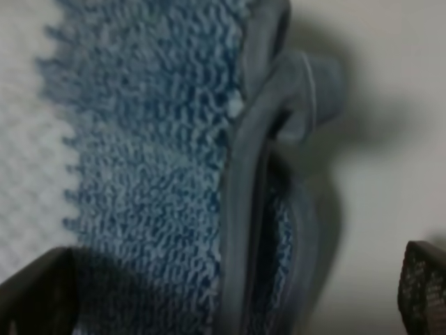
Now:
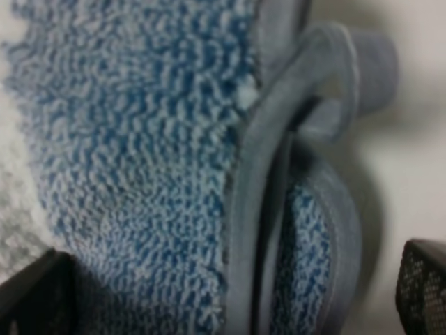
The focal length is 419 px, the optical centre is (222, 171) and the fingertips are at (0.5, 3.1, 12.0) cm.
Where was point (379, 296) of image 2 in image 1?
[329, 300]
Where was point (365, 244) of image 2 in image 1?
[320, 249]
